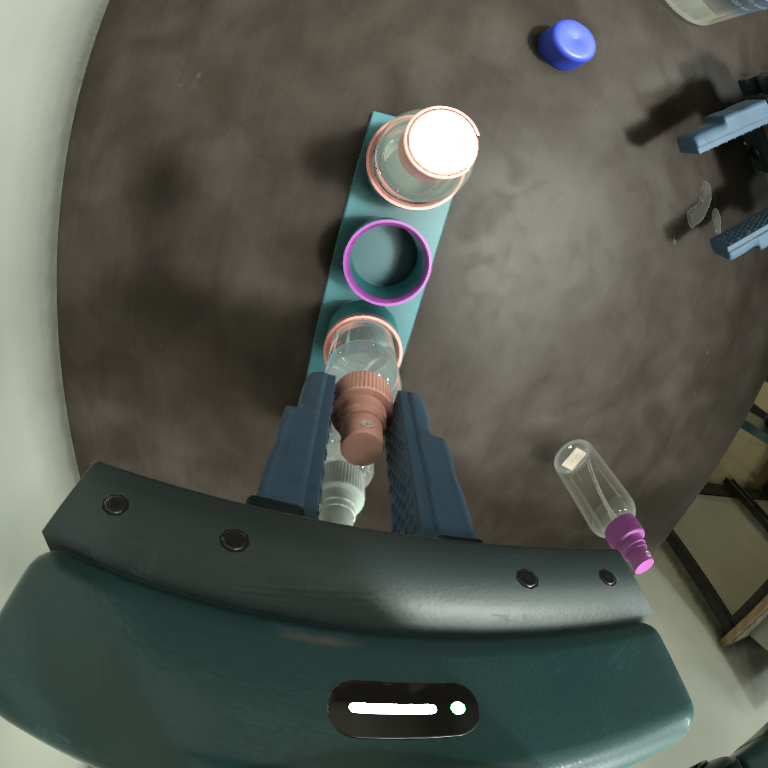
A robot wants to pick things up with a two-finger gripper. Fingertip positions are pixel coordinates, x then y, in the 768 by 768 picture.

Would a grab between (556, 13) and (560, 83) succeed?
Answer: Yes

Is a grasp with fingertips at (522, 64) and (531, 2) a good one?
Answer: No

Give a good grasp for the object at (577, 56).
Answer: [[533, 16], [588, 81]]

